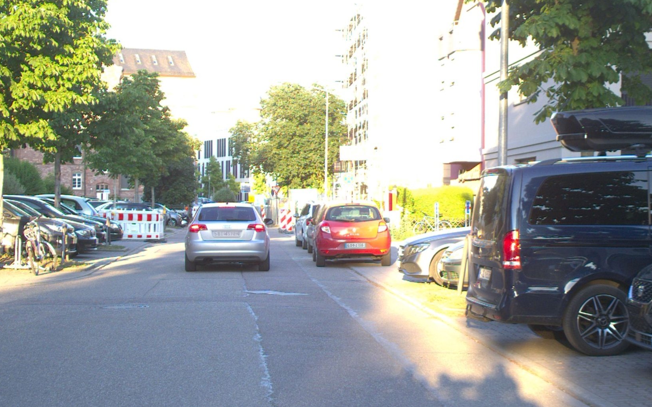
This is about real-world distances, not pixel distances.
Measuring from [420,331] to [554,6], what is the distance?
5.13 meters

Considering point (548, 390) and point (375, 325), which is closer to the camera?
point (548, 390)

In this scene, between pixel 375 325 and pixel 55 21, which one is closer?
pixel 375 325

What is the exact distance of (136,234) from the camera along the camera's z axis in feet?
136

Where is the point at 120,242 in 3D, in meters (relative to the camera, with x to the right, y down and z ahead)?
(-5.86, 1.11, 38.69)

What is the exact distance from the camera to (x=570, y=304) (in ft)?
42.5

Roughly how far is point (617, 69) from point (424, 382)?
8.25 meters

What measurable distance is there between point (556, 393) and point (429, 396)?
1198 millimetres

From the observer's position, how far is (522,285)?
42.3 ft

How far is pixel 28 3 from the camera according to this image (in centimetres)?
2728

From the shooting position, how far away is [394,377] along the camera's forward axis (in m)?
11.9

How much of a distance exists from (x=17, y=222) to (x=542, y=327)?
16577 mm

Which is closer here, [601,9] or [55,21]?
[601,9]

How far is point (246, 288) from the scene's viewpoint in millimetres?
23349

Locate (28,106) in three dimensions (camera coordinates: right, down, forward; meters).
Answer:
(-6.32, -2.04, 28.98)

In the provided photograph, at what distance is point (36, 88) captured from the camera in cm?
2789

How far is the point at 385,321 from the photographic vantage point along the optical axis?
17.9m

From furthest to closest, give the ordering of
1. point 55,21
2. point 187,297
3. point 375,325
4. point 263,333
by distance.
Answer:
1. point 55,21
2. point 187,297
3. point 375,325
4. point 263,333

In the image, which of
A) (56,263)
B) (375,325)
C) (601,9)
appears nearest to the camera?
(375,325)

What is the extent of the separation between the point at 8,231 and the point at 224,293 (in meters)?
8.54

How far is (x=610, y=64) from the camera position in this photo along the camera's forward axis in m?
18.6

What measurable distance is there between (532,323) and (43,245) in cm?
1512

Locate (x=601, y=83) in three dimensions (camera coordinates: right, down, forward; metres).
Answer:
(3.72, -1.62, 18.36)
